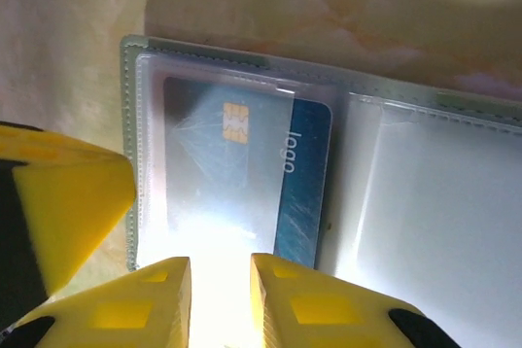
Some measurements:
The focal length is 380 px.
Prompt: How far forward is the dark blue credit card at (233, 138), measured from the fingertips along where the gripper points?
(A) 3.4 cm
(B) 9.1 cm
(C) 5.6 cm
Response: (A)

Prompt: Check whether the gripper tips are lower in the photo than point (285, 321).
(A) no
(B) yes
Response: (A)

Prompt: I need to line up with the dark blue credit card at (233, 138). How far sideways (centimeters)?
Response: 0.4 cm right.

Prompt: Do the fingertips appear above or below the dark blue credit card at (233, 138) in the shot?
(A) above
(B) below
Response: (B)

